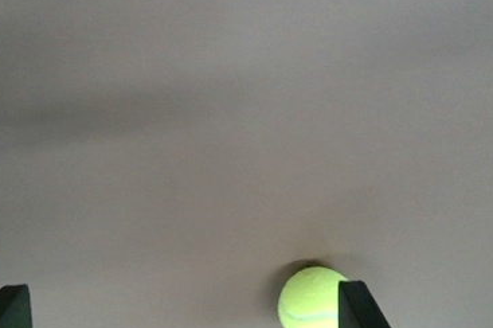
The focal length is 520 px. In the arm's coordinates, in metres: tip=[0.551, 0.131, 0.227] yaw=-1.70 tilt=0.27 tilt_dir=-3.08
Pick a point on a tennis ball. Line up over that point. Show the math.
Tennis ball: at (310, 293)
Where the gripper would land: (184, 66)
Gap right in the image ≈ 0.095 m
Gap up in the image ≈ -0.183 m
Image right, in the arm's axes = (cos(yaw), sin(yaw)) = (cos(-1.70), sin(-1.70)) = (-0.129, -0.992)
Image up, in the arm's axes = (-sin(yaw), cos(yaw)) = (0.992, -0.129)
Move = gap right × image right + gap up × image up = 0.095 × (-0.129, -0.992) + (-0.183) × (0.992, -0.129) = (-0.194, -0.071) m
New position = tip + move = (0.551, 0.131) + (-0.194, -0.071) = (0.357, 0.060) m
Length of the move = √((-0.194)² + (-0.071)²) = 0.207 m
Already lined up (within 0.02 m)? 0.207 ≥ 0.02, so no
